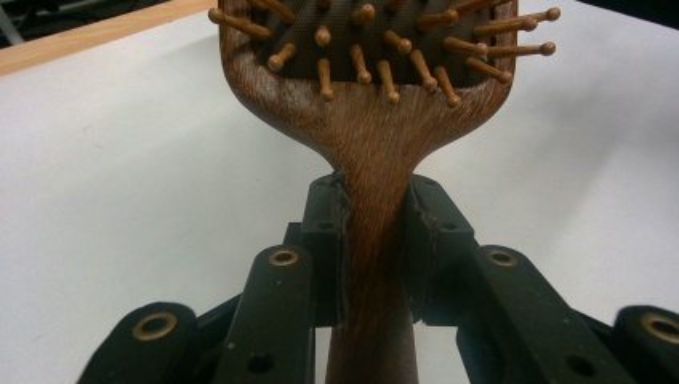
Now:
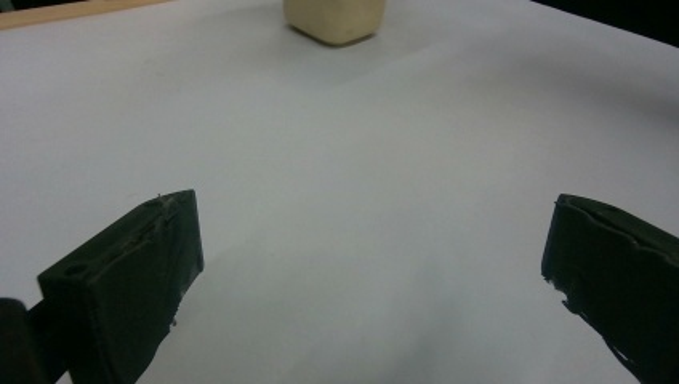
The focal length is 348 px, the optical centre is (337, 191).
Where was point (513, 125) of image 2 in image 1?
[511, 185]
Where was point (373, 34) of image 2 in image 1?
hidden
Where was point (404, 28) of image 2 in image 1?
hidden
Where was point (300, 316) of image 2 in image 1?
out of view
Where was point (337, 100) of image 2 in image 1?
[301, 167]
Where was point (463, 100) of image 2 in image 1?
[453, 151]
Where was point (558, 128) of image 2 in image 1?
[566, 185]
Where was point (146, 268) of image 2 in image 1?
on the gripper
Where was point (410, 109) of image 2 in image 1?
hidden
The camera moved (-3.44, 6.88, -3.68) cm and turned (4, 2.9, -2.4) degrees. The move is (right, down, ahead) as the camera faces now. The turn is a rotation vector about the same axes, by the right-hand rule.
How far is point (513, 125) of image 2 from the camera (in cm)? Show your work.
In image 1: (511, 185)
Lens distortion: small
Without the rotation = (511, 185) rotated by (-4, -2.9, 2.4) degrees = (489, 216)
Disparity in y = 216 - 125 = 91 px
Pixels from centre = 216 - 191 = 25 px
Depth = (focal length * move down - pixels from centre * move ahead) / disparity = (348 * 6.88 - 25 * (-3.68)) / 91 = (2394.24 - (-92)) / 91 = 2486.24 / 91 = 27.3 cm
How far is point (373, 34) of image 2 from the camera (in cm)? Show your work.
In image 1: hidden, so can't triangulate
Depth by eye: about 36.3 cm
